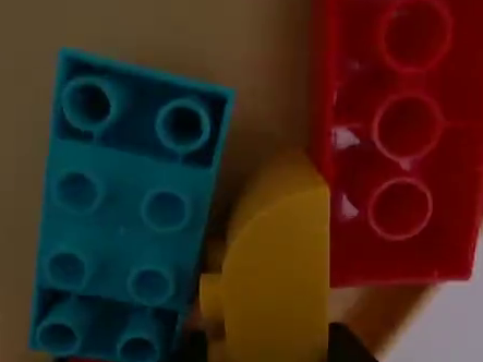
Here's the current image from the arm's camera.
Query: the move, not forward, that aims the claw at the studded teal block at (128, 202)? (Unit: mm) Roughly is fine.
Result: Left: 27 mm, up: 36 mm
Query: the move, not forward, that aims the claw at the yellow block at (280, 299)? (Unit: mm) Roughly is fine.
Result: Right: 2 mm, up: 21 mm
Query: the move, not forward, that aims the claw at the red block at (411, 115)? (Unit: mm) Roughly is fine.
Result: Right: 27 mm, up: 51 mm
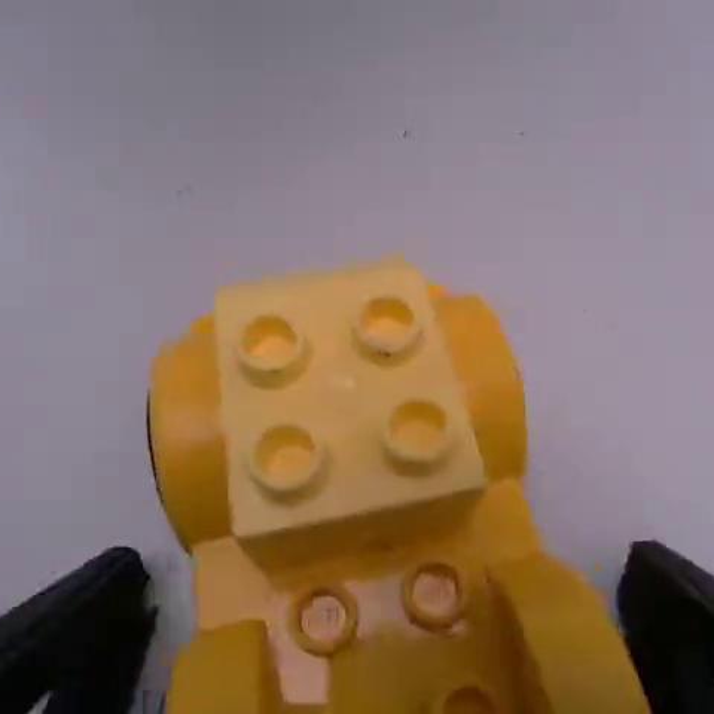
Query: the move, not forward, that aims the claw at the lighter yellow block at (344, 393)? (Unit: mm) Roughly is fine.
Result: Left: 6 mm, up: 36 mm
